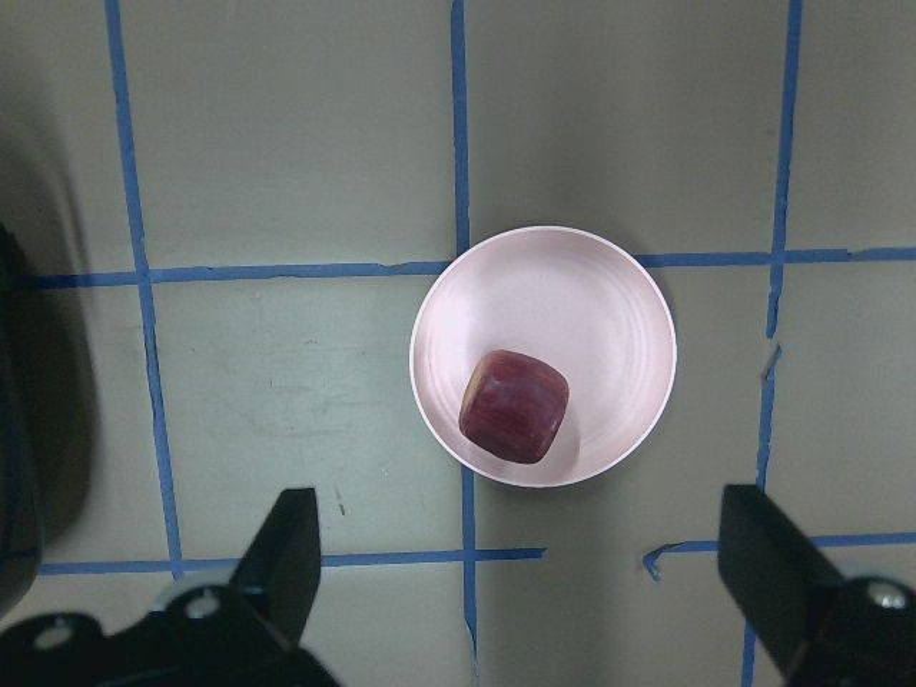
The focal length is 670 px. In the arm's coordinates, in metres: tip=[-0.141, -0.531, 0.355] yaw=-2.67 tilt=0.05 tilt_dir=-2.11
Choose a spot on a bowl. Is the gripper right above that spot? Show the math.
Bowl: at (554, 294)
Where the gripper would land: (474, 309)
Offset right in the image ≈ 0.061 m
Offset up in the image ≈ 0.010 m
Image right, in the arm's axes = (cos(yaw), sin(yaw)) = (cos(-2.67), sin(-2.67)) = (-0.891, -0.454)
Image up, in the arm's axes = (-sin(yaw), cos(yaw)) = (0.454, -0.891)
Move = offset right · image right + offset up · image up = 0.061 · (-0.891, -0.454) + 0.010 · (0.454, -0.891) = (-0.050, -0.037) m
New position = tip + move = (-0.141, -0.531) + (-0.050, -0.037) = (-0.191, -0.568) m
Length of the move = √((-0.050)² + (-0.037)²) = 0.062 m
Lined up (within 0.02 m)? 0.062 ≥ 0.02, so no
